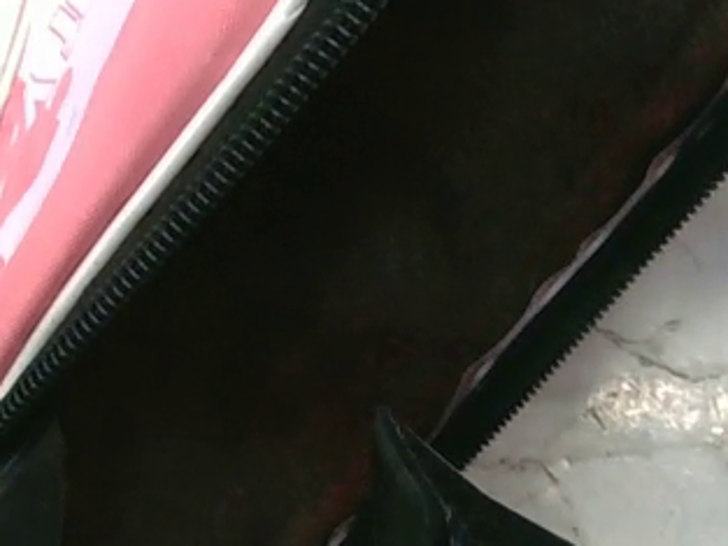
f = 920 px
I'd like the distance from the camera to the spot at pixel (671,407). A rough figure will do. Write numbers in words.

twenty-one centimetres

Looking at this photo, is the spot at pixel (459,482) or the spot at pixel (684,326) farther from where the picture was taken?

the spot at pixel (684,326)

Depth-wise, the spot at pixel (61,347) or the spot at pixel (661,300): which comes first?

the spot at pixel (61,347)

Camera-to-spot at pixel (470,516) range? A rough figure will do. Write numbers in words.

ten centimetres

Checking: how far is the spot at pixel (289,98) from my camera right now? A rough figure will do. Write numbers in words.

eleven centimetres

